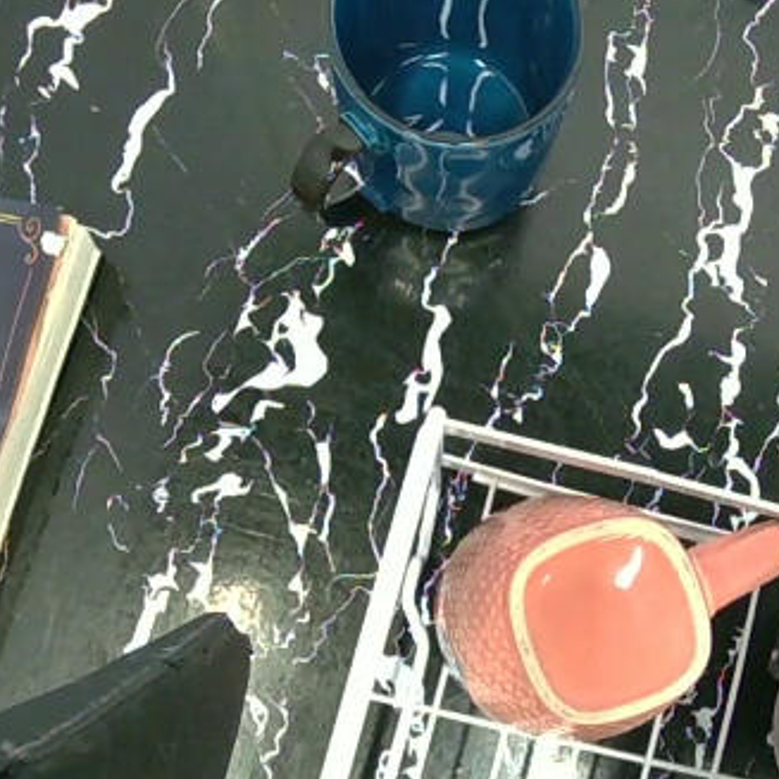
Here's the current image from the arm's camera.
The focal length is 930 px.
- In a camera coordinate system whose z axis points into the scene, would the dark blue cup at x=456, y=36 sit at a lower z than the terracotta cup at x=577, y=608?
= no
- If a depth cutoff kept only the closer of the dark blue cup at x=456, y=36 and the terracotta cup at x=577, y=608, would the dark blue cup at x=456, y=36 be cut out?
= yes
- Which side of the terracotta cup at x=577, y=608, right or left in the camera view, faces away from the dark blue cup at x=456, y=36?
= right
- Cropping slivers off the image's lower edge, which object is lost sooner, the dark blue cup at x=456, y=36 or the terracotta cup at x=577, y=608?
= the terracotta cup
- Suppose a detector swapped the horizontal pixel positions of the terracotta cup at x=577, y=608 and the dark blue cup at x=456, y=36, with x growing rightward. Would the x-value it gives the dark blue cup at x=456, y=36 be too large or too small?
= too large
